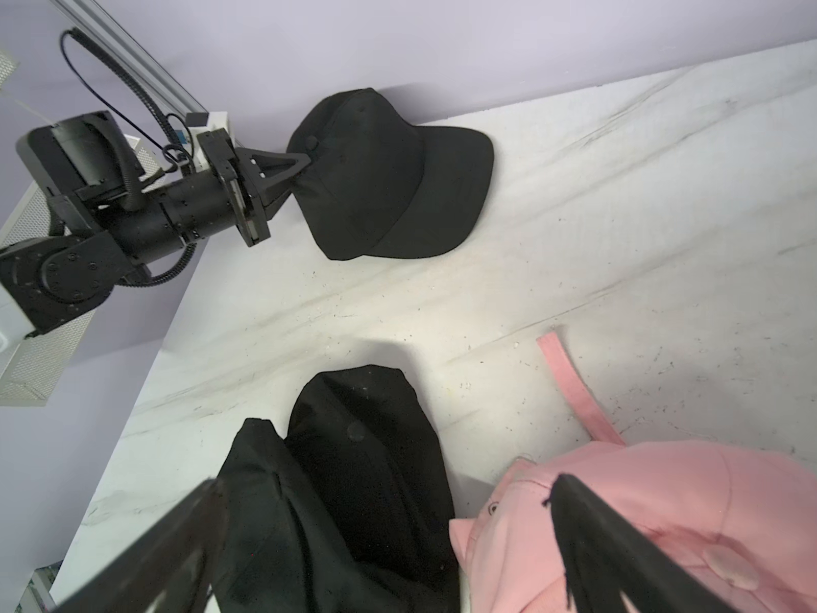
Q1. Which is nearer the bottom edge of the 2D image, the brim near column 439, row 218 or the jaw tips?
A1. The jaw tips.

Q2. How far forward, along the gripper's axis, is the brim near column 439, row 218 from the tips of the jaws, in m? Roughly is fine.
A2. 0.33 m.

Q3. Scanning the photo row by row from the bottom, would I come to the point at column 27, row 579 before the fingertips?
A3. Yes.

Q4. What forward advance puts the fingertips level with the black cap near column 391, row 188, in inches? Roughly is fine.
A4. 14 in.

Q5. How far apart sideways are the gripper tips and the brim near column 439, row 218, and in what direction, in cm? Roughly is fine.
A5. Right: 6 cm.

